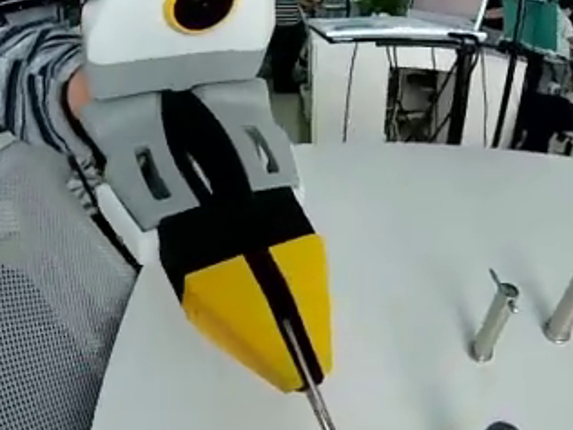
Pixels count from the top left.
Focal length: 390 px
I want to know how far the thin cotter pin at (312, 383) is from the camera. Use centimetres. ~11.0 centimetres
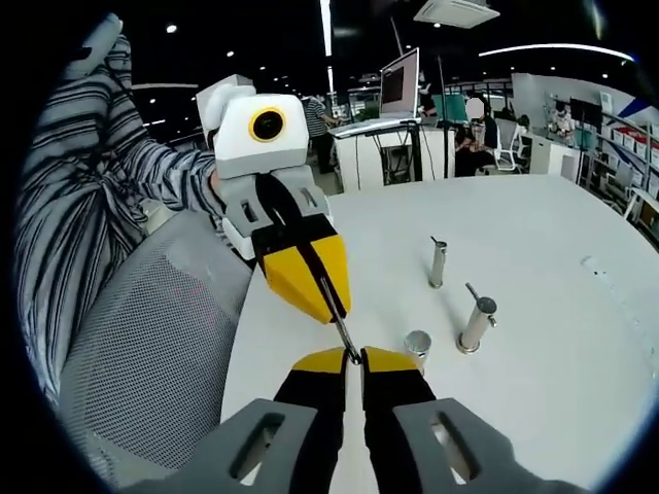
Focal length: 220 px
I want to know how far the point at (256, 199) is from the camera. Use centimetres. ~14.4 centimetres
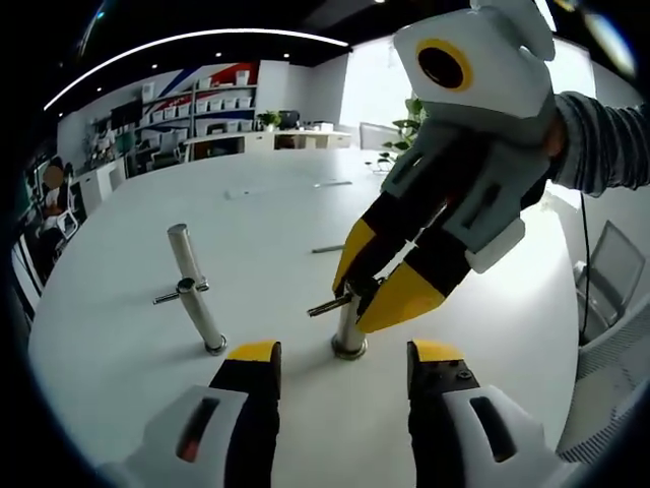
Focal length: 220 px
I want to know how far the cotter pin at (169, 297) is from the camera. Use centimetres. ~15.8 centimetres
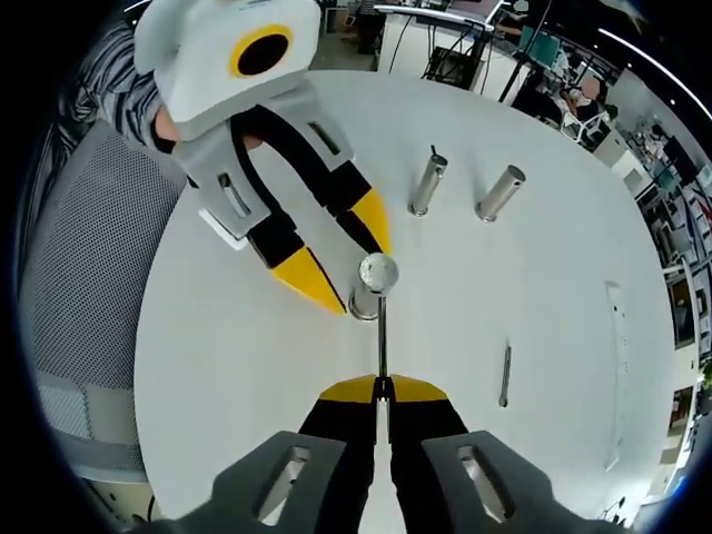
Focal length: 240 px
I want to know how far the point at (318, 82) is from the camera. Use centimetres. ~31.4 centimetres
